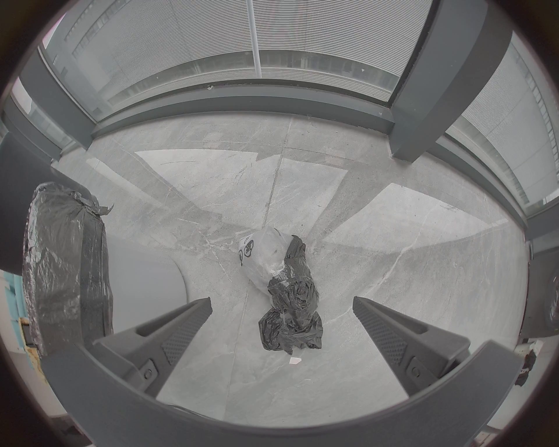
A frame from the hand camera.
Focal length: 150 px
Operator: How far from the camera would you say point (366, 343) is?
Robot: 8.0 in, roughly.
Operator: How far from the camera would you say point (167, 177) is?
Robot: 11.3 in, roughly.
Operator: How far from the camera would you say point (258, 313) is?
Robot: 8.9 in, roughly.
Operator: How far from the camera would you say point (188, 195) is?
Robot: 10.8 in, roughly.
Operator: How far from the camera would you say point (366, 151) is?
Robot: 11.3 in, roughly.
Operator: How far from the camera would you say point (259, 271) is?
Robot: 7.1 in, roughly.
